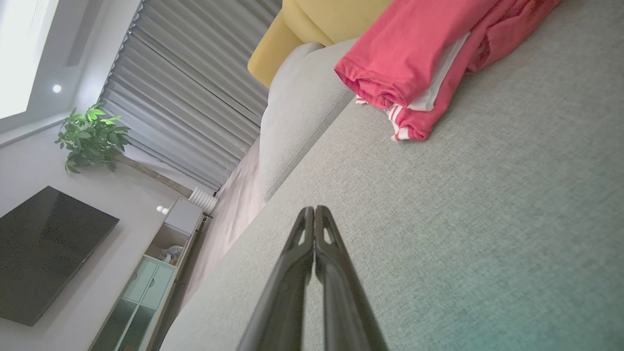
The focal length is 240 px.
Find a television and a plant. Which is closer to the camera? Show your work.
Television: pixel (44, 253), depth ≈ 184.8 cm
Plant: pixel (92, 136), depth ≈ 265.8 cm
Comparison: 184.8 < 265.8
Closer to the camera: television
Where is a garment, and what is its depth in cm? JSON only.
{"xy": [429, 54], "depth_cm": 17.7}
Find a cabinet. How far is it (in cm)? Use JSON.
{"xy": [156, 272], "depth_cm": 213.3}
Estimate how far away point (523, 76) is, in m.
0.155
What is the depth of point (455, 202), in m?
0.149
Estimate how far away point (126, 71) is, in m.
3.074
